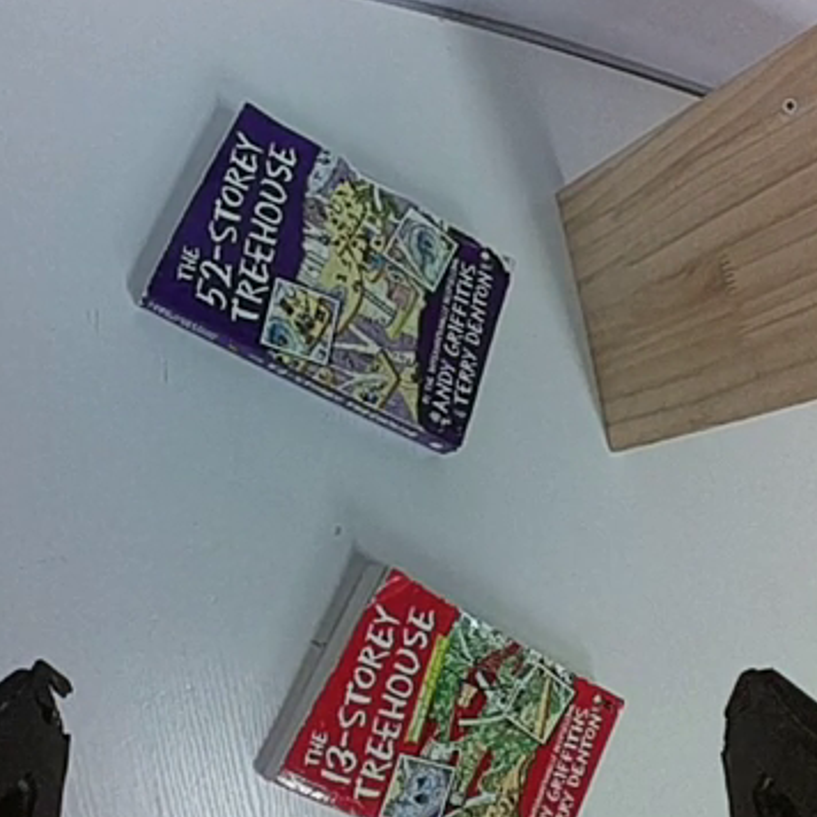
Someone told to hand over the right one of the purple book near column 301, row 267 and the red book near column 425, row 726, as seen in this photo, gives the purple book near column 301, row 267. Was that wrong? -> yes
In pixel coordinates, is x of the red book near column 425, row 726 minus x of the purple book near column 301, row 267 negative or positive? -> positive
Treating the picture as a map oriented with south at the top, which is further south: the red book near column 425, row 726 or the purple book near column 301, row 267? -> the purple book
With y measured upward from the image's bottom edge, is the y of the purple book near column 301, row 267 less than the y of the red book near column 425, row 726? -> no
